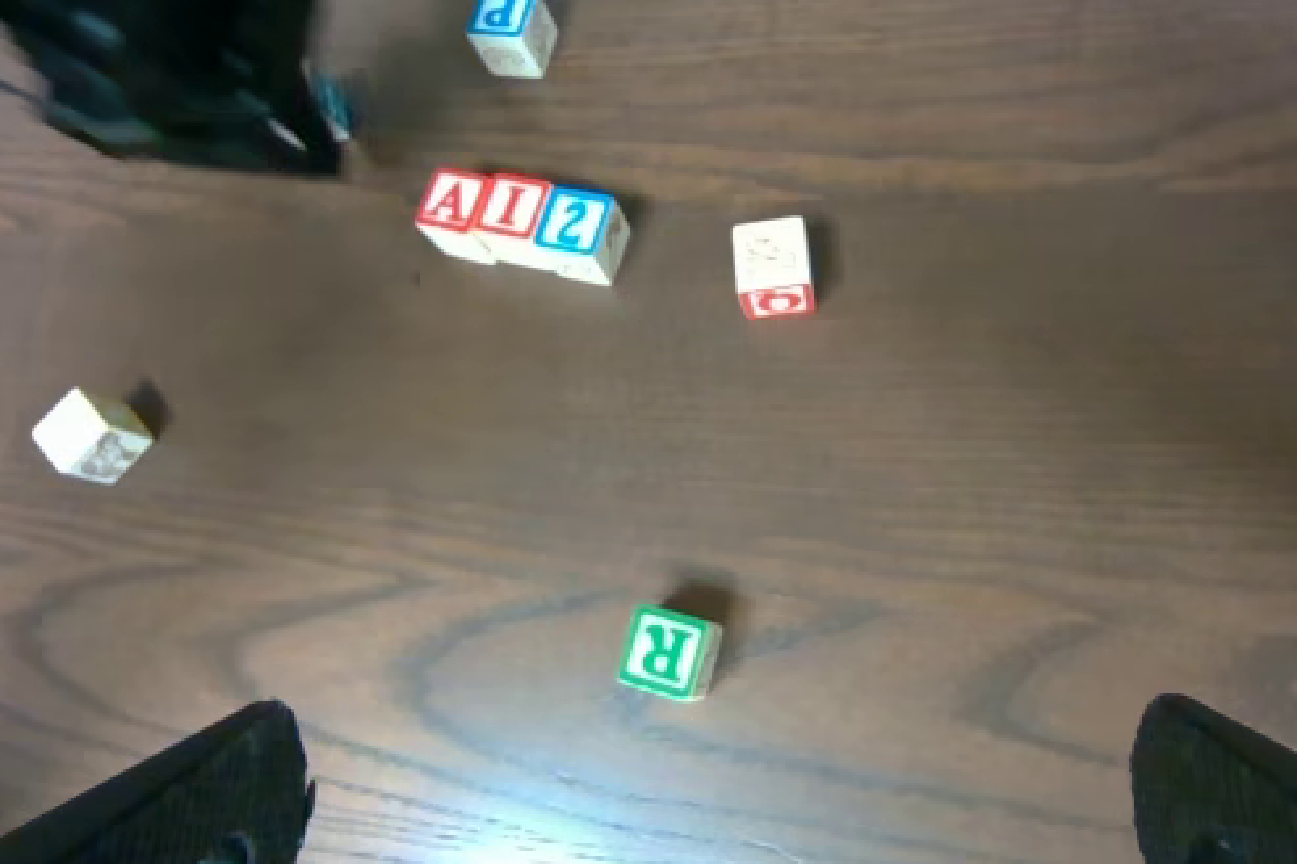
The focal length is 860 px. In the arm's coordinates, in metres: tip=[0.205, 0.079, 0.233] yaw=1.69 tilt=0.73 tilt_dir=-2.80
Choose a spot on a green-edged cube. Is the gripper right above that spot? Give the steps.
Green-edged cube: at (670, 655)
Spot straight below the gripper: (834, 718)
Offset right in the image: about -0.057 m
Offset up in the image: about 0.023 m
Image right, in the arm's axes = (cos(yaw), sin(yaw)) = (cos(1.69), sin(1.69)) = (-0.119, 0.993)
Image up, in the arm's axes = (-sin(yaw), cos(yaw)) = (-0.993, -0.119)
Move = offset right * image right + offset up * image up = -0.057 * (-0.119, 0.993) + 0.023 * (-0.993, -0.119) = (-0.016, -0.059) m
Goal = tip + move = (0.205, 0.079) + (-0.016, -0.059) = (0.189, 0.020) m
Length of the move = sqrt((-0.016)^2 + (-0.059)^2) = 0.061 m
Lined up (within 0.02 m)? 0.061 >= 0.02, so no
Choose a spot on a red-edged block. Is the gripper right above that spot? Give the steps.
Red-edged block: at (518, 195)
Spot straight below the gripper: (834, 718)
Offset right in the image: about -0.128 m
Offset up in the image: about 0.220 m
Image right, in the arm's axes = (cos(yaw), sin(yaw)) = (cos(1.69), sin(1.69)) = (-0.119, 0.993)
Image up, in the arm's axes = (-sin(yaw), cos(yaw)) = (-0.993, -0.119)
Move = offset right * image right + offset up * image up = -0.128 * (-0.119, 0.993) + 0.220 * (-0.993, -0.119) = (-0.203, -0.153) m
Goal = tip + move = (0.205, 0.079) + (-0.203, -0.153) = (0.002, -0.074) m
Length of the move = sqrt((-0.203)^2 + (-0.153)^2) = 0.254 m
Lined up (within 0.02 m)? 0.254 >= 0.02, so no
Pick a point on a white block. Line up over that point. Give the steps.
White block: at (93, 439)
Spot straight below the gripper: (834, 718)
Offset right in the image: about -0.332 m
Offset up in the image: about 0.119 m
Image right, in the arm's axes = (cos(yaw), sin(yaw)) = (cos(1.69), sin(1.69)) = (-0.119, 0.993)
Image up, in the arm's axes = (-sin(yaw), cos(yaw)) = (-0.993, -0.119)
Move = offset right * image right + offset up * image up = -0.332 * (-0.119, 0.993) + 0.119 * (-0.993, -0.119) = (-0.079, -0.344) m
Goal = tip + move = (0.205, 0.079) + (-0.079, -0.344) = (0.126, -0.265) m
Length of the move = sqrt((-0.079)^2 + (-0.344)^2) = 0.353 m
Already lined up (within 0.02 m)? 0.353 >= 0.02, so no
